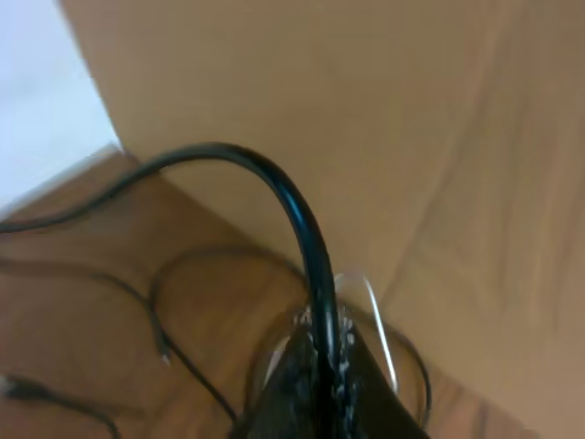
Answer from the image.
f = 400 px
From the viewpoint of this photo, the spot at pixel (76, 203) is 50 cm away.
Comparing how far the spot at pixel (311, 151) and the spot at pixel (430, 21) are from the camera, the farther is the spot at pixel (311, 151).
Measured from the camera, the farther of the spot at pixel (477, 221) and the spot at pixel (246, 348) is the spot at pixel (246, 348).
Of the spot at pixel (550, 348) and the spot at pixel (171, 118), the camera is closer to the spot at pixel (550, 348).
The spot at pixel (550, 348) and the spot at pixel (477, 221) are 12 cm apart.
